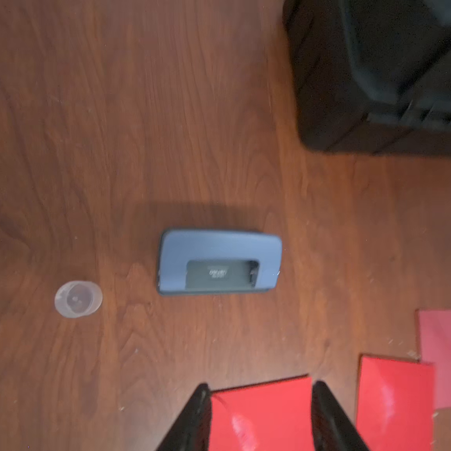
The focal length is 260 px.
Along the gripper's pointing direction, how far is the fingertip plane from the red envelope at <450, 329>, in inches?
7.9in.
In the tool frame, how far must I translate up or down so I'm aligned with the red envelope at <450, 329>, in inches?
Down by 6.6in.
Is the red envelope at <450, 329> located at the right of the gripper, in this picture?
Yes.
